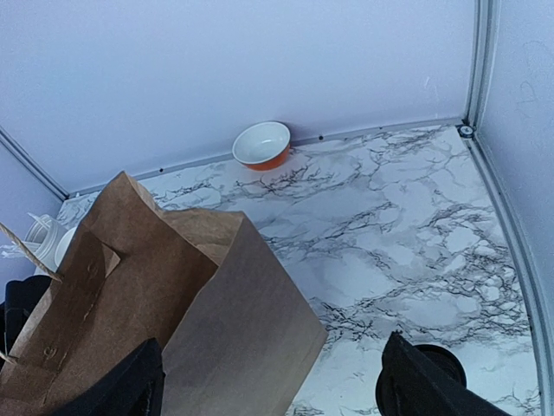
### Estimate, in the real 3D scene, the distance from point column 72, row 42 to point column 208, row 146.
Around 39.4 centimetres.

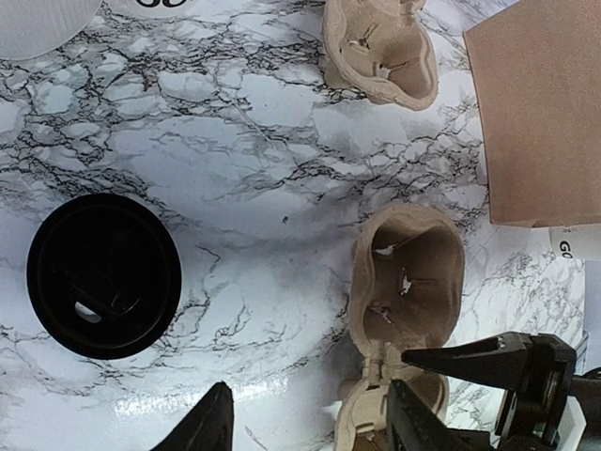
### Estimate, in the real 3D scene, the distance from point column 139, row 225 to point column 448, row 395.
Around 25.3 centimetres.

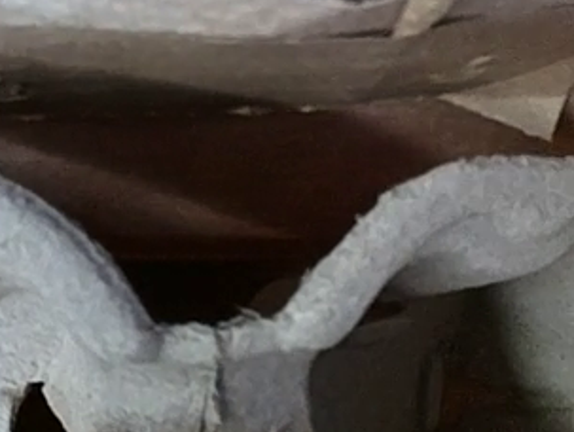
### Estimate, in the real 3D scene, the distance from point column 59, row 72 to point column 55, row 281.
Around 4.1 centimetres.

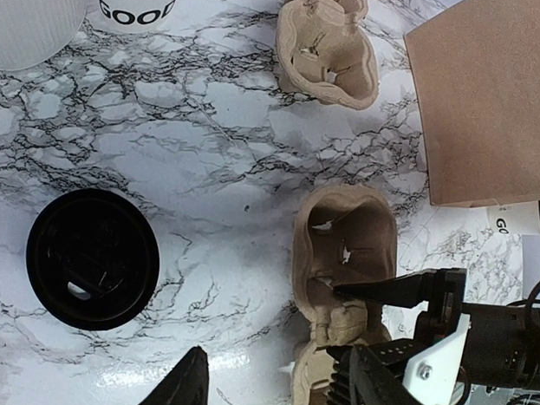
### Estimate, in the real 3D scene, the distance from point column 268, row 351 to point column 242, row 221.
Around 11.1 centimetres.

